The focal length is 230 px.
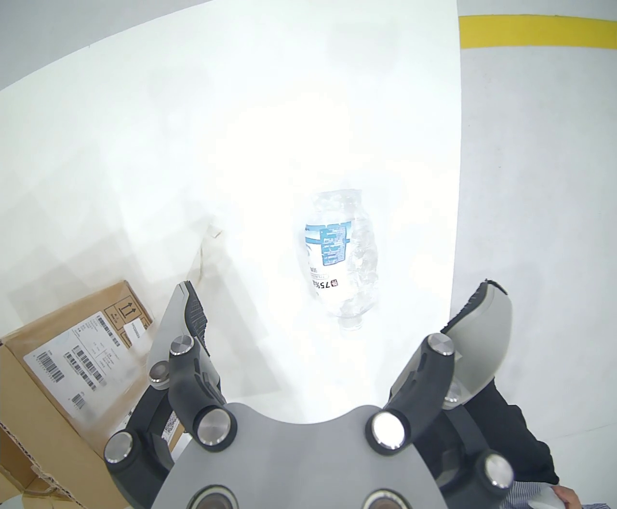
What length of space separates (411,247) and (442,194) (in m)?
0.071

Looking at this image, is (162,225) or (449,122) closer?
(449,122)

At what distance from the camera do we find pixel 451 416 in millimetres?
73

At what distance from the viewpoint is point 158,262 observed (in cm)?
32.5

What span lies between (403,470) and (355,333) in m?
0.299

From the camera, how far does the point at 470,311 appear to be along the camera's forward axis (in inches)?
3.26

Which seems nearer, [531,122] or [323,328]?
[323,328]

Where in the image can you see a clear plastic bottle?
[336,255]

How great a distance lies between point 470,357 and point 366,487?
0.056 metres

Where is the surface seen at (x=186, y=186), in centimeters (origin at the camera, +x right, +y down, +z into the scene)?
(-15.1, -8.8, 28.8)

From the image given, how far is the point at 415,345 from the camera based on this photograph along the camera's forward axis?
1.100 ft

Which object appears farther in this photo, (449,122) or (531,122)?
(531,122)

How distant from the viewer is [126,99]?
260 millimetres

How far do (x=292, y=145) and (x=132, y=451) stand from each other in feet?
0.896

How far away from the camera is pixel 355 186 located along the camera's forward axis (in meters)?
0.272

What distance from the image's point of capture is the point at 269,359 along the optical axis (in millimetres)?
364

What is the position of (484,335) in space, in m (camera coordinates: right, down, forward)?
(0.062, 0.027, 0.078)

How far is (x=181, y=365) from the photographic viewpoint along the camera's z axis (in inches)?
3.16
